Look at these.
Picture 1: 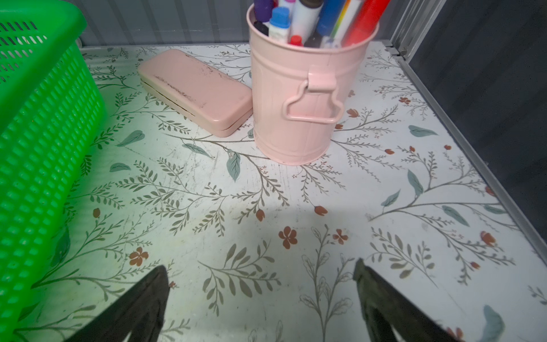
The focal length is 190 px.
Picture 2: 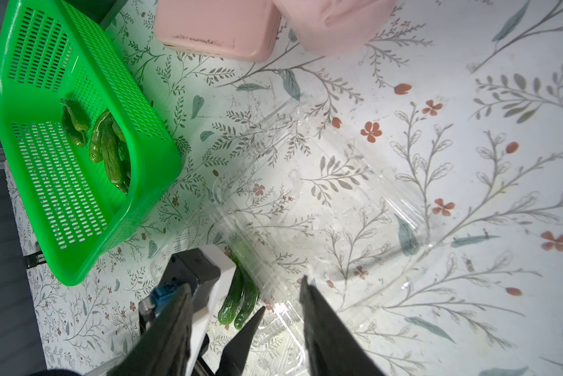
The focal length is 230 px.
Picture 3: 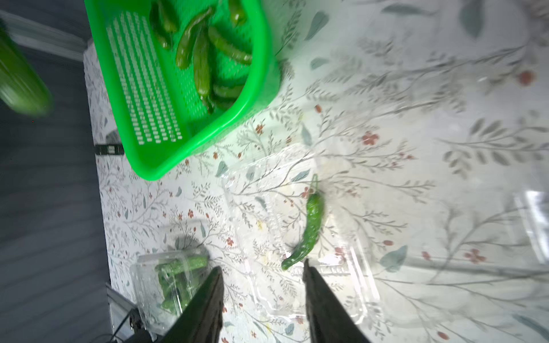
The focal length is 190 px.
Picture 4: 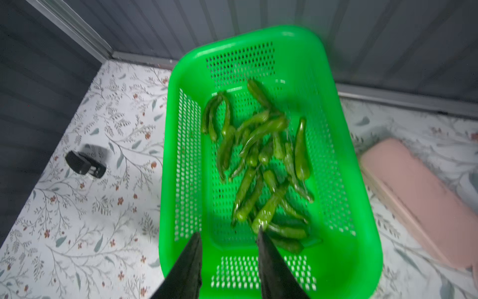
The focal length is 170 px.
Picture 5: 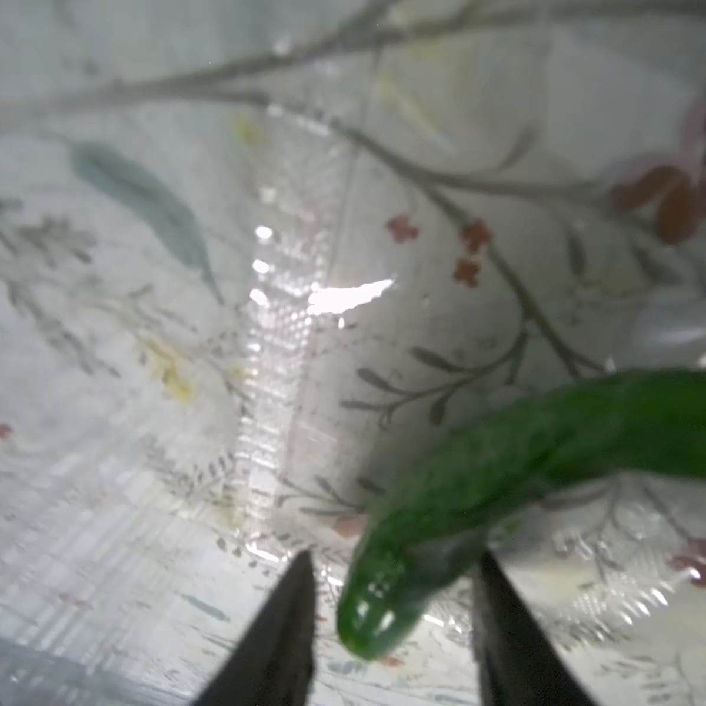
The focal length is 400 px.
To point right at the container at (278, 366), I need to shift 1 in left and 2 in up.
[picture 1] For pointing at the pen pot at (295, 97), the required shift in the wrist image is up.
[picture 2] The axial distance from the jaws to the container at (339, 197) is 5 in.
